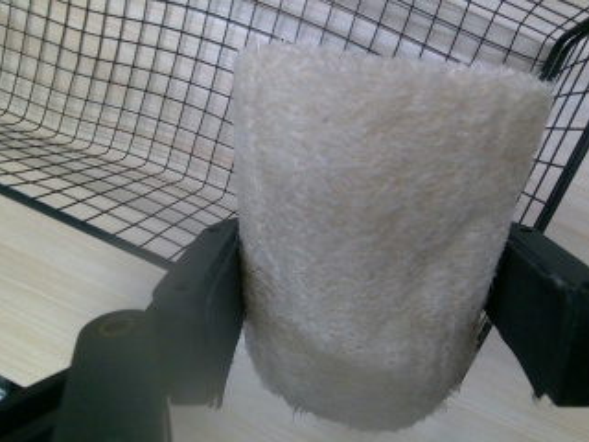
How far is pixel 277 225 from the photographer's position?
65 mm

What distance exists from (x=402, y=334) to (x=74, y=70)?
263 millimetres

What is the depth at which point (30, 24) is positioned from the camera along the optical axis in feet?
0.832

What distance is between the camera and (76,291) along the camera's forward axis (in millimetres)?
287

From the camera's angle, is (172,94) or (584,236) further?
(172,94)

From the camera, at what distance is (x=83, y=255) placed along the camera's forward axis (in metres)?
0.279

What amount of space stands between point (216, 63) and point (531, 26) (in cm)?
16.0

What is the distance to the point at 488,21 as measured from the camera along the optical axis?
0.181 metres

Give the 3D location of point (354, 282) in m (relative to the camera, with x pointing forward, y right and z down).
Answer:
(0.063, 0.010, 0.010)

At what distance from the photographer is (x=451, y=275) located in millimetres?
63

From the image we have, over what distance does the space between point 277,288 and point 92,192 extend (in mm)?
236

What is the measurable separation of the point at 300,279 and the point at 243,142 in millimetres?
24

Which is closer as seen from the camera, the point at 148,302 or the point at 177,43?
the point at 177,43

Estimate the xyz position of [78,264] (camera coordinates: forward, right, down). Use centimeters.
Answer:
(28.2, -14.5, 2.9)

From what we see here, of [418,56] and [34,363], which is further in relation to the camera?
[34,363]

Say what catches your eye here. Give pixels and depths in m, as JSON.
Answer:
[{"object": "cream-coloured rolled terry towel", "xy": [372, 240], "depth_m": 0.059}]

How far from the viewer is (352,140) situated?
0.178ft

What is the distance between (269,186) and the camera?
63 millimetres
